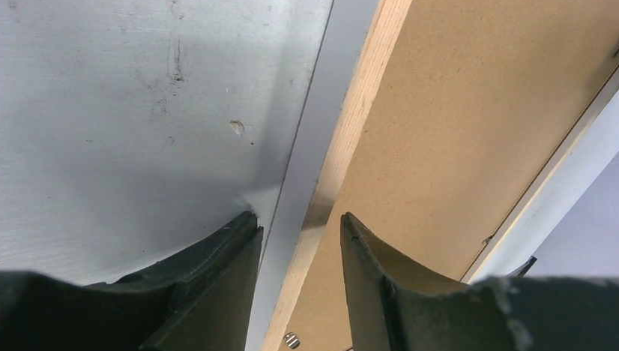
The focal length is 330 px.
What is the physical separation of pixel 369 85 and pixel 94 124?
0.278 ft

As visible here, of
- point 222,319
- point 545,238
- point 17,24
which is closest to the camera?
point 17,24

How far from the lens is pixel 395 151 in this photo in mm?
165

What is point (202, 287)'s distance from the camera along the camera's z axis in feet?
0.247

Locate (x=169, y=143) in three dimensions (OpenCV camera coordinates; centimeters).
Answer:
(-4.6, -1.0, 10.5)

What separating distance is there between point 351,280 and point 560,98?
0.864ft

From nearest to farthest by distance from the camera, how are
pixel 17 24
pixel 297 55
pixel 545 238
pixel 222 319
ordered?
pixel 17 24, pixel 222 319, pixel 297 55, pixel 545 238

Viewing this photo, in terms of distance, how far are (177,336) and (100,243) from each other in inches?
2.74

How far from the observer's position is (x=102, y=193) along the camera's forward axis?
102 millimetres

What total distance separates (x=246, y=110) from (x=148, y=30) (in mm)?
39

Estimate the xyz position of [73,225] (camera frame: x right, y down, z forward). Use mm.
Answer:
(-76, 16, 102)

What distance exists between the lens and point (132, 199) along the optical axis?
109 millimetres

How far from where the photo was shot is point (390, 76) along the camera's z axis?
0.440 ft

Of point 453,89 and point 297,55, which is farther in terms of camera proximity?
point 453,89

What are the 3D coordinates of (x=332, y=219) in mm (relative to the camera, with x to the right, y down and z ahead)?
(12, 22, 166)

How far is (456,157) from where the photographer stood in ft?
0.687

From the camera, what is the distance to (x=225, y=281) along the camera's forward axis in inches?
3.68

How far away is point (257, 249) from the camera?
5.74 inches

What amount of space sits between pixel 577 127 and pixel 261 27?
0.352 m

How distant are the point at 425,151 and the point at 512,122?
94 millimetres

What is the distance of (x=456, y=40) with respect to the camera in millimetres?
146

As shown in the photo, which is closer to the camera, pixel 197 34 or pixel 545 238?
pixel 197 34
